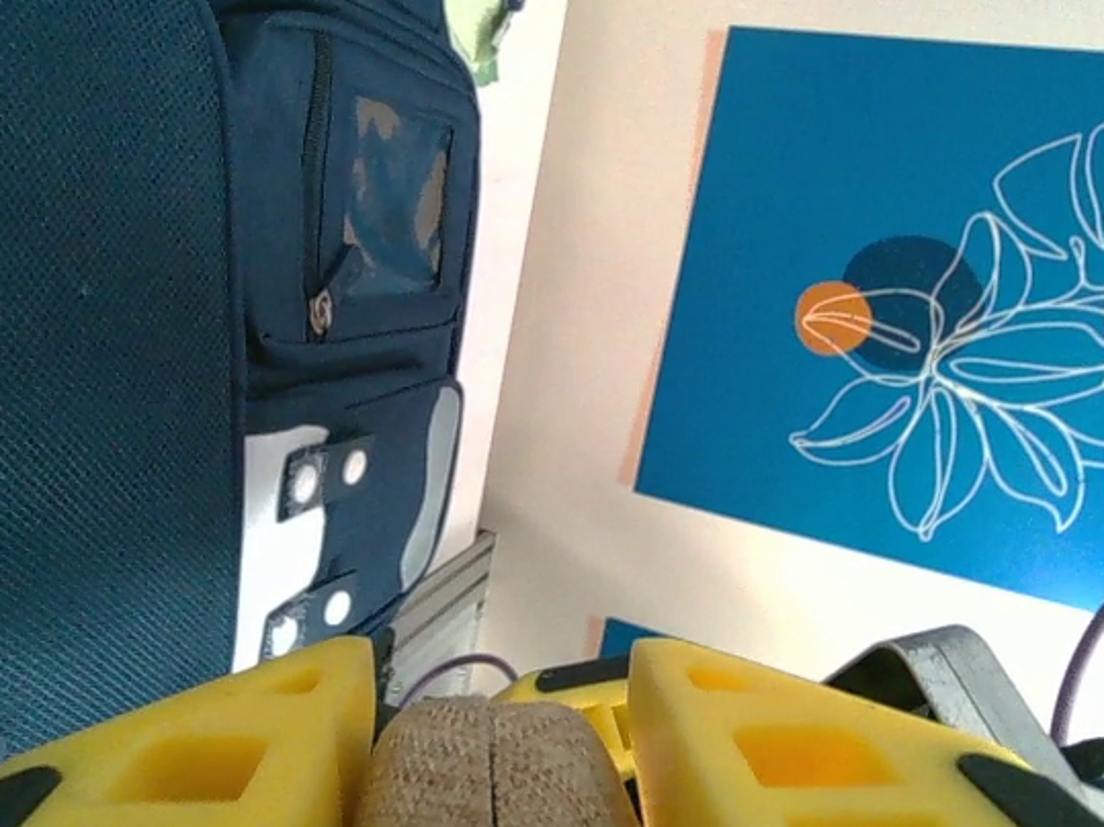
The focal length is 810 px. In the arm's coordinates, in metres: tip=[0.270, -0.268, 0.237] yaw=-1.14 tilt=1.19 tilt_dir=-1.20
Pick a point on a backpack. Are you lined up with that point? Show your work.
Backpack: at (62, 297)
Spot straight below the gripper: (507, 673)
Error right in the image: about 0.057 m, ignoring height (the point only appears left of the landing spot because of the viewpoint)
Error up in the image: about 0.004 m
Image right, in the arm's axes = (cos(yaw), sin(yaw)) = (cos(-1.14), sin(-1.14)) = (0.418, -0.909)
Image up, in the arm's axes = (-sin(yaw), cos(yaw)) = (0.909, 0.418)
Move = error right * image right + error up * image up = 0.057 * (0.418, -0.909) + 0.004 * (0.909, 0.418) = (0.027, -0.050) m
Target = tip + move = (0.270, -0.268) + (0.027, -0.050) = (0.297, -0.318) m
Length of the move = sqrt(0.027^2 + (-0.050)^2) = 0.057 m
Lined up (within 0.02 m)? 0.057 >= 0.02, so no
